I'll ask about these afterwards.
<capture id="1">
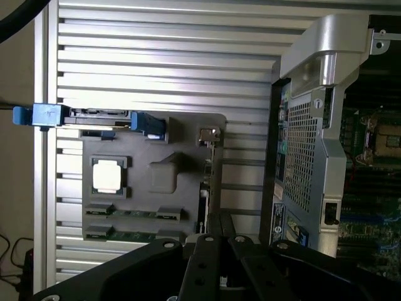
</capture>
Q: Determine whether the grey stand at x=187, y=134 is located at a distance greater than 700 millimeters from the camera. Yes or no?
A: No
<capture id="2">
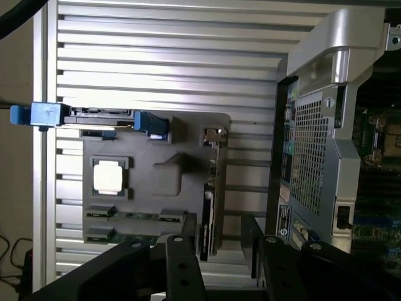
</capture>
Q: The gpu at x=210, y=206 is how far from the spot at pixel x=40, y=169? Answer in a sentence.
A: A string stretched from the spot at pixel x=40, y=169 to the gpu at x=210, y=206 would measure 278 millimeters.
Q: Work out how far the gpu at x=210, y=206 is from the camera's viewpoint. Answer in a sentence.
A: The gpu at x=210, y=206 sits 296 millimeters from the camera.
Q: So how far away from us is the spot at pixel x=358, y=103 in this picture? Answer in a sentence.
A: From the lens, the spot at pixel x=358, y=103 is about 338 millimeters away.
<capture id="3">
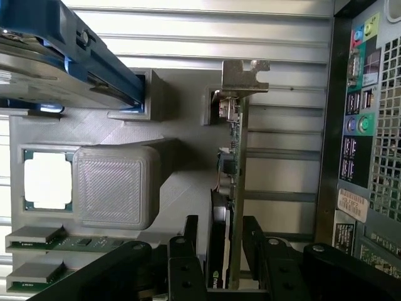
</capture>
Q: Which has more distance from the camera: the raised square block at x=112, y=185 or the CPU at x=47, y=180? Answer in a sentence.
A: Depth comparison of the CPU at x=47, y=180 and the raised square block at x=112, y=185: the farther is the CPU.
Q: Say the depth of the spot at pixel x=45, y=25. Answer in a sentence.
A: The image puts the spot at pixel x=45, y=25 at a depth of 71 millimeters.
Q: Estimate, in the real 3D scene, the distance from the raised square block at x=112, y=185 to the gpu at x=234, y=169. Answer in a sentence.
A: The 3D distance between the raised square block at x=112, y=185 and the gpu at x=234, y=169 comes to 85 millimeters.
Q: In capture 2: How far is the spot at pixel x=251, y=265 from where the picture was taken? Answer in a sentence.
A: The depth of the spot at pixel x=251, y=265 is 115 millimeters.
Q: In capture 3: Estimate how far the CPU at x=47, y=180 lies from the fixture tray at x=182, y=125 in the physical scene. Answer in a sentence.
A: A string stretched from the fixture tray at x=182, y=125 to the CPU at x=47, y=180 would measure 127 millimeters.
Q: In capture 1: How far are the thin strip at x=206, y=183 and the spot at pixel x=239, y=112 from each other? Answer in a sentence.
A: Measured point to point, the thin strip at x=206, y=183 and the spot at pixel x=239, y=112 are 130 millimeters apart.
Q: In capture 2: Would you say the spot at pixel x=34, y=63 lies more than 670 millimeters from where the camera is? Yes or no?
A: No
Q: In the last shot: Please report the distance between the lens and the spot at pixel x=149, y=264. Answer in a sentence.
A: The distance from the camera to the spot at pixel x=149, y=264 is 96 millimeters.
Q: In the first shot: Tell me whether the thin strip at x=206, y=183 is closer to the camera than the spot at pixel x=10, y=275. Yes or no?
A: Yes
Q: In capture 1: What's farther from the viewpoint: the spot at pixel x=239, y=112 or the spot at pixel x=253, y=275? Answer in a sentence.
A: Comparing the spot at pixel x=253, y=275 and the spot at pixel x=239, y=112, the more distant object is the spot at pixel x=239, y=112.
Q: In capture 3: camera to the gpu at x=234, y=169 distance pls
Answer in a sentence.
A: The camera sees the gpu at x=234, y=169 at a depth of 150 millimeters.
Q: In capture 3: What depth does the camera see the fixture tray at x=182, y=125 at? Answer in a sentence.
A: The fixture tray at x=182, y=125 is at a depth of 221 millimeters.
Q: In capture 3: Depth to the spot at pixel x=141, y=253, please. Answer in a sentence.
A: The camera is separated from the spot at pixel x=141, y=253 by 96 millimeters.
